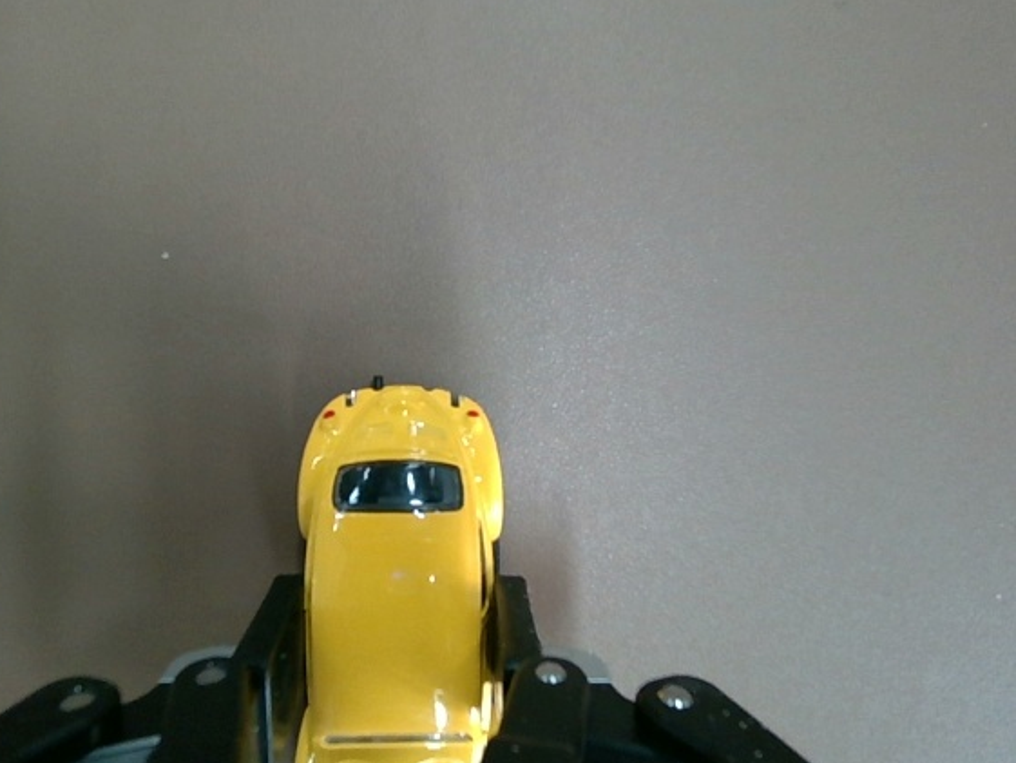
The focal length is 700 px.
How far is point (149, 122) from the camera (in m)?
0.177
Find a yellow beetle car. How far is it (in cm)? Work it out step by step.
Pixel: (397, 502)
Edges: (304, 576), (492, 577)
Apparent size = √((492 − 304)² + (577 − 576)²) = 188 px
Real size ≈ 3.8 cm
Depth = focal length × real size ÷ apparent size = 700 × 3.8 ÷ 188 = 14.1 cm
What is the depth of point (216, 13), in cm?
17.9
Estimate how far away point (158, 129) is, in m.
0.177
